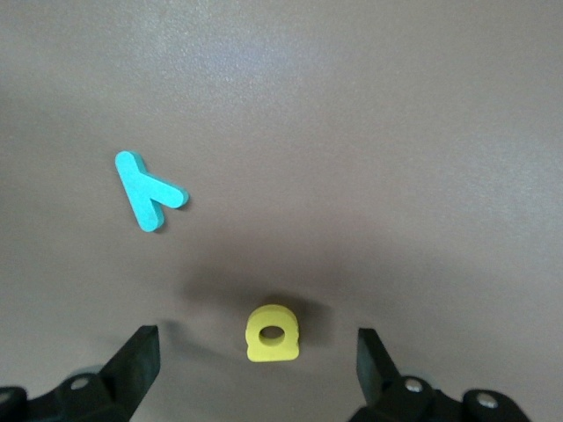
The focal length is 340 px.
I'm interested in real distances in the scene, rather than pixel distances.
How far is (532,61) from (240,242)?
15.3 centimetres

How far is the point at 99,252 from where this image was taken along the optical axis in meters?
0.155

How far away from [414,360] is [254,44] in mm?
167

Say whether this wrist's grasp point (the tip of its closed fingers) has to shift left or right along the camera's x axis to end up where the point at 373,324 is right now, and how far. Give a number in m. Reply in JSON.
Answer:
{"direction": "right", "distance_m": 0.054}

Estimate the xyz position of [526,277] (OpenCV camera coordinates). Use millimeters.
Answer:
(118, 32, 164)

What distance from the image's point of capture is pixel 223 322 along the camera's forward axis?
0.162 m

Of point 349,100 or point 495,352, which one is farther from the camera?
point 495,352

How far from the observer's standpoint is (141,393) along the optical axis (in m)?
0.131

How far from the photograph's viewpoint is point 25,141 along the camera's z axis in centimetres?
14.6

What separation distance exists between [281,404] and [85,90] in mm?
173

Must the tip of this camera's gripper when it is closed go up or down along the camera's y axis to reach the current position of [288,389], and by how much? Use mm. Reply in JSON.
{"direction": "down", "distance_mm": 28}

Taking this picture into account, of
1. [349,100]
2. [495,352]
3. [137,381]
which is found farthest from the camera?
[495,352]

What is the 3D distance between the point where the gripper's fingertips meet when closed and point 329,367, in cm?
3.8

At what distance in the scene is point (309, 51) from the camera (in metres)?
0.145

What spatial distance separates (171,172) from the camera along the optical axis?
0.151 m

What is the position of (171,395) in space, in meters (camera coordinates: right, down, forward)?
(-0.056, 0.091, 0.167)

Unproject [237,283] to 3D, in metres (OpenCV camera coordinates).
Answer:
(-0.021, 0.033, 0.160)

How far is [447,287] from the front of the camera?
16.3 cm

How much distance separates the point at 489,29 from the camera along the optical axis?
14.6 cm

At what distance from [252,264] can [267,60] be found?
0.091 m

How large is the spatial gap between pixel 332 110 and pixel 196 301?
107 millimetres

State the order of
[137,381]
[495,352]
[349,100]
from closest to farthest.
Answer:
1. [137,381]
2. [349,100]
3. [495,352]

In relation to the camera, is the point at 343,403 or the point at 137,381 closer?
the point at 137,381

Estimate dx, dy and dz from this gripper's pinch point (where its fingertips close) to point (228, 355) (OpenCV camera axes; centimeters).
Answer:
(-1.6, 1.0, 0.1)

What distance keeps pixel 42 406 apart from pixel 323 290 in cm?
11.1

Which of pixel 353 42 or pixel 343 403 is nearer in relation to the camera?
pixel 353 42

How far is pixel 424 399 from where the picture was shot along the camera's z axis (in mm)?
98
